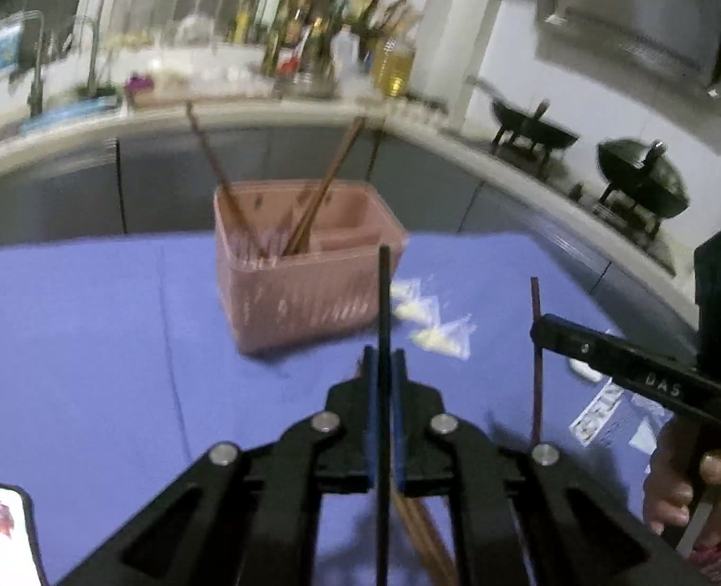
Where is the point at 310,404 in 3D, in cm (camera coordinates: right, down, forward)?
(-4.3, 9.4, 26.2)

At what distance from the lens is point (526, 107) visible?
3.242 ft

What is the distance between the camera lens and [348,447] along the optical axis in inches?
2.75

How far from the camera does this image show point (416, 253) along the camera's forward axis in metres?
0.495

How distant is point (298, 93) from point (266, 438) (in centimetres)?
92.6

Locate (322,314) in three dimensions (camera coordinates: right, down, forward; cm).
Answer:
(-3.4, 1.9, 29.6)

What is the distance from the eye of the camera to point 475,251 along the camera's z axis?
0.550 m

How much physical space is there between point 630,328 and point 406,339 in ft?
1.844

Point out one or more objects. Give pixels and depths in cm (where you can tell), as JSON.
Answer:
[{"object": "kitchen counter", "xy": [282, 108], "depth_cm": 69.1}, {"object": "blue table cloth", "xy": [113, 351], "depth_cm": 23.5}, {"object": "dark chopstick", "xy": [384, 309]}, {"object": "pink utensil basket", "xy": [298, 277], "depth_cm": 24.9}, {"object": "phone", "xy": [7, 542]}]

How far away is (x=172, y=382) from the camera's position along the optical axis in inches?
9.32

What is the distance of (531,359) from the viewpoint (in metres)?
0.368

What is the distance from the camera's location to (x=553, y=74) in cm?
85.2

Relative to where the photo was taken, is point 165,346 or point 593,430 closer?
point 165,346

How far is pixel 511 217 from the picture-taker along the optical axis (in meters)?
0.697

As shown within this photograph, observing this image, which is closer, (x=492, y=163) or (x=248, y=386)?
(x=248, y=386)

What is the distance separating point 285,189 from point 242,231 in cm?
5.6

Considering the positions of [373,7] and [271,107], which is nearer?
[271,107]

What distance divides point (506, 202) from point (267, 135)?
60.0 cm
